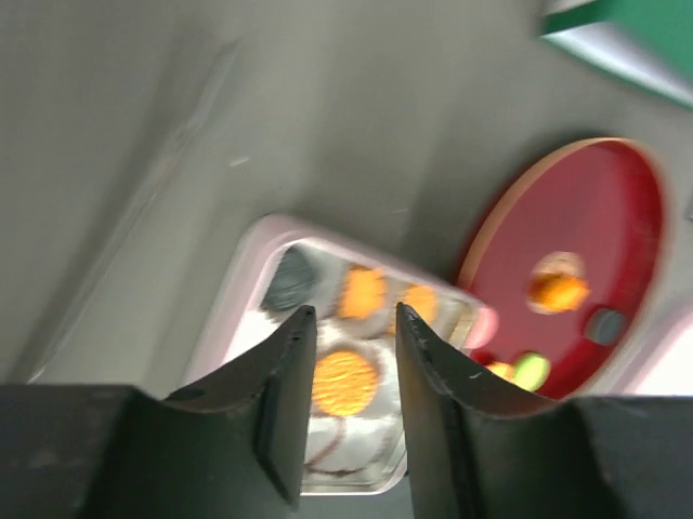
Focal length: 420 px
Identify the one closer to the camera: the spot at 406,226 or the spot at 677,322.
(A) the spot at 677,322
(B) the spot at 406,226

B

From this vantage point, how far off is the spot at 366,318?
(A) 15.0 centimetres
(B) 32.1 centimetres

B

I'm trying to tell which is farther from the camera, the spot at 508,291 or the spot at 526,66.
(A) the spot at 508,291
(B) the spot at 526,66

A

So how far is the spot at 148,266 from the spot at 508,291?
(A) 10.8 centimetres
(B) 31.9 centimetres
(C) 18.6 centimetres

B

